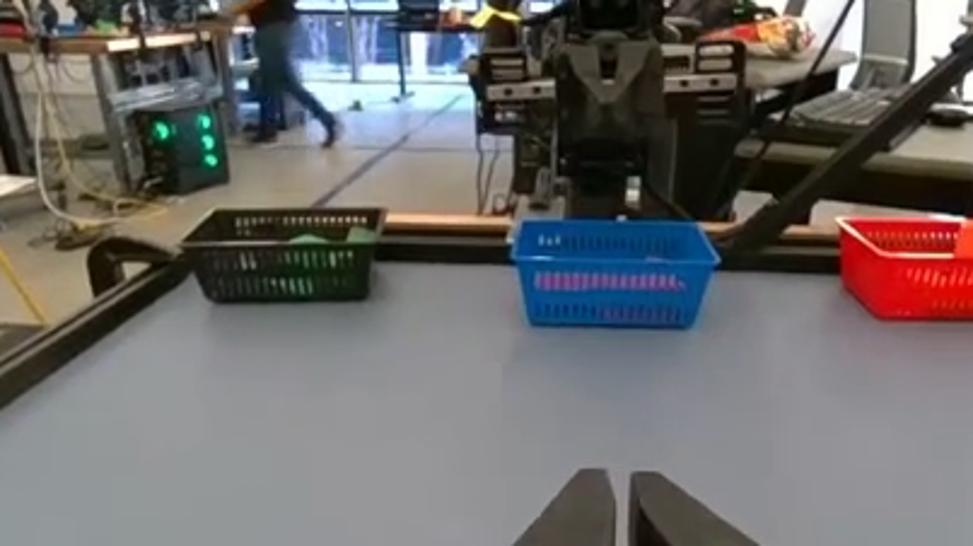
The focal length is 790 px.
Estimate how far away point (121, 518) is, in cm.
37.4
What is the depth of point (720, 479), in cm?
41.1
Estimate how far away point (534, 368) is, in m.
0.535
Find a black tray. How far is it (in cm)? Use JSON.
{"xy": [283, 252], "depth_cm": 61.2}
